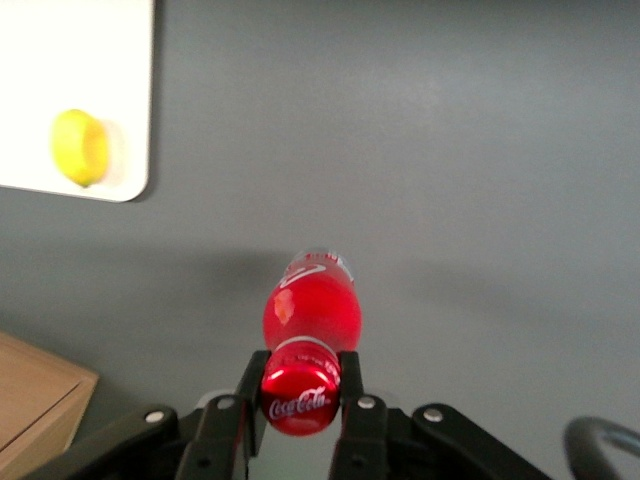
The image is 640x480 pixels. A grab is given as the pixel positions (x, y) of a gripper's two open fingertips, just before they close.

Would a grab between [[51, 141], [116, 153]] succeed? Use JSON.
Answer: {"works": true}

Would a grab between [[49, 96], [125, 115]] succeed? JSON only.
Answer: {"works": false, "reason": "slips"}

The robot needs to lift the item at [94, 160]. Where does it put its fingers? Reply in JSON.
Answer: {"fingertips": [[47, 140], [120, 150]]}

